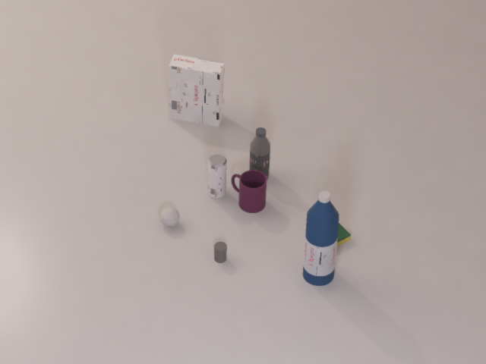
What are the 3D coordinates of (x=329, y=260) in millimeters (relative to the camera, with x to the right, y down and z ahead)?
(236, 216, 5102)

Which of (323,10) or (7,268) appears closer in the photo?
(7,268)

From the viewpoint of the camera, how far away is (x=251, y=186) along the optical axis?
5394 millimetres

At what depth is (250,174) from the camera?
5360 mm

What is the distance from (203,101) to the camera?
18.290 feet

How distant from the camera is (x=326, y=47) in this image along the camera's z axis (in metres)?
5.917

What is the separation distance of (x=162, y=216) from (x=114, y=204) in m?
0.172

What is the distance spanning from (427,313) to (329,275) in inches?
11.39

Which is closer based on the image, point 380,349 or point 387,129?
point 380,349

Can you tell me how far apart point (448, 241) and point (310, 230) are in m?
0.485

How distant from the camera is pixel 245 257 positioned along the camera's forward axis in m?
5.236

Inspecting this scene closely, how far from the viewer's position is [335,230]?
503.4 centimetres

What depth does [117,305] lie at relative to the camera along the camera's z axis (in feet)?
16.707

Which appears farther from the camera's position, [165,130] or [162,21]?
[162,21]

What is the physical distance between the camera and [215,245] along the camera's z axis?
5197 mm

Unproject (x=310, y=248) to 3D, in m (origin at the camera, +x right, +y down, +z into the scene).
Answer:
(0.185, 0.181, 5.075)

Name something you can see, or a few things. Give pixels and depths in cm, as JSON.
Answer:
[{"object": "cylinder", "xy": [220, 252], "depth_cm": 518.7}, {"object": "box", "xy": [196, 90], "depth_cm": 555.0}]

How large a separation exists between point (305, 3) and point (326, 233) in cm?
128.0
